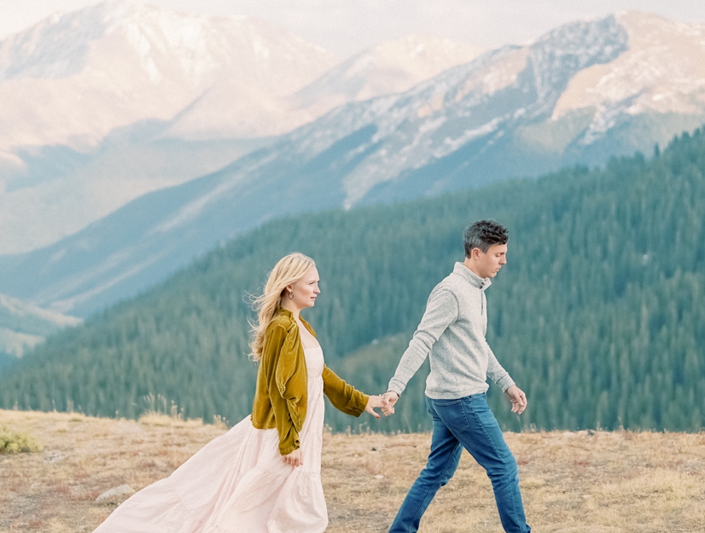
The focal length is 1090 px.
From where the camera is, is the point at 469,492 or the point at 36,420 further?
the point at 36,420

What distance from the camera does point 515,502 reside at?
11.7 metres

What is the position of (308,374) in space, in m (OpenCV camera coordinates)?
(-0.44, 1.09, 10.91)

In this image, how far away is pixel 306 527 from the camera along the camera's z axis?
11.0 metres

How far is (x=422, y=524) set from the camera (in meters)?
14.6

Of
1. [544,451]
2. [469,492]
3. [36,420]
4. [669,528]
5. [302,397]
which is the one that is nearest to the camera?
[302,397]

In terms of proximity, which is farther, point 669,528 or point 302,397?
point 669,528

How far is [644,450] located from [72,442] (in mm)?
11373

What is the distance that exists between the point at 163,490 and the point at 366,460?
885 cm

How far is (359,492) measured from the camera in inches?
680

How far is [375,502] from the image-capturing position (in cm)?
1650

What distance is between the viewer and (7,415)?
90.0 ft

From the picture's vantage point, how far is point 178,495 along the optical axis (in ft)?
37.5

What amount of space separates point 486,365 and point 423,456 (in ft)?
28.6

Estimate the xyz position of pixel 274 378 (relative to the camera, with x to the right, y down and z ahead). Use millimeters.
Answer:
(-770, 1105, 10701)

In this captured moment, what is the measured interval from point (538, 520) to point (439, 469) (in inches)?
118

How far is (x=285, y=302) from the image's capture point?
1074cm

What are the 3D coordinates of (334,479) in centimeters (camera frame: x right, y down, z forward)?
(-31, 359, 1828)

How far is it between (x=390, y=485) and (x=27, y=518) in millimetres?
5659

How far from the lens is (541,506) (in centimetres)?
1528

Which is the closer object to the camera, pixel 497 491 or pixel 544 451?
pixel 497 491

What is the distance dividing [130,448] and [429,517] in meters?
8.47

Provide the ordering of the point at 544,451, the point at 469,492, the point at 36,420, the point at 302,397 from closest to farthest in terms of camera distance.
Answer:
the point at 302,397 < the point at 469,492 < the point at 544,451 < the point at 36,420
